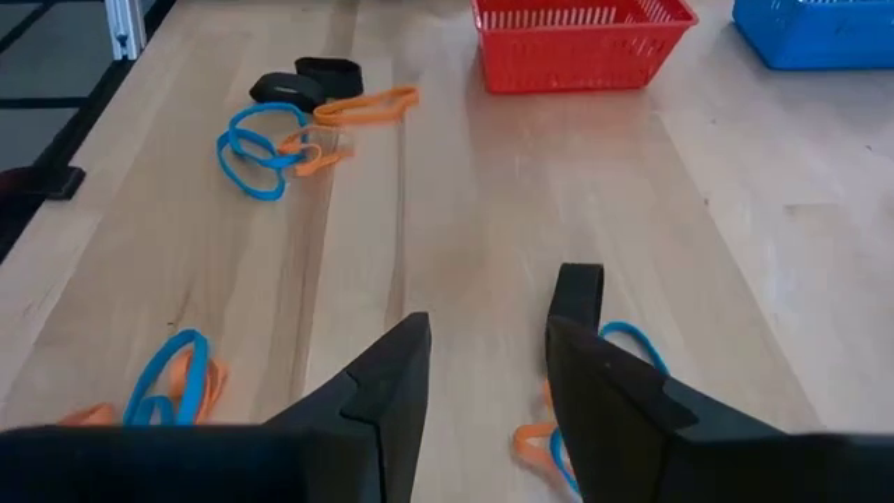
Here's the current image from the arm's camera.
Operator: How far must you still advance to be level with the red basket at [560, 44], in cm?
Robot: 24.8 cm
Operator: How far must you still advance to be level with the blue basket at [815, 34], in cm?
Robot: 28.2 cm
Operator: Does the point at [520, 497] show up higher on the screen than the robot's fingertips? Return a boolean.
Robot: False
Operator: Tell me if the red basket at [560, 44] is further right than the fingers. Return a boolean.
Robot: True
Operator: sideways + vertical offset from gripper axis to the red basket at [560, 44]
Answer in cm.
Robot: Right 6.5 cm, up 8.1 cm
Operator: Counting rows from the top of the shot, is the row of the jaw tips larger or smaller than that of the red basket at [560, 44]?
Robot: Larger
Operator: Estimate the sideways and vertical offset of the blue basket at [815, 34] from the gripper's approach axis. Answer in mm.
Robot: Right 265 mm, up 91 mm
